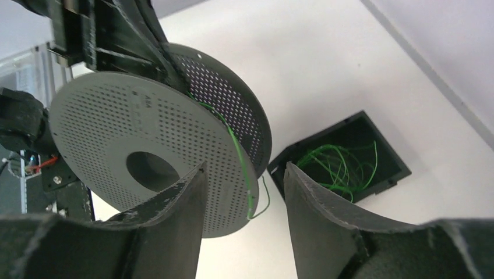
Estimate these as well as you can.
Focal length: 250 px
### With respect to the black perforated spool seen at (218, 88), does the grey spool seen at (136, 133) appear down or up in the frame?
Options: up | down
down

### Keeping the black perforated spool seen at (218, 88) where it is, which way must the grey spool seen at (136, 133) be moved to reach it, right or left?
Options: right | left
right

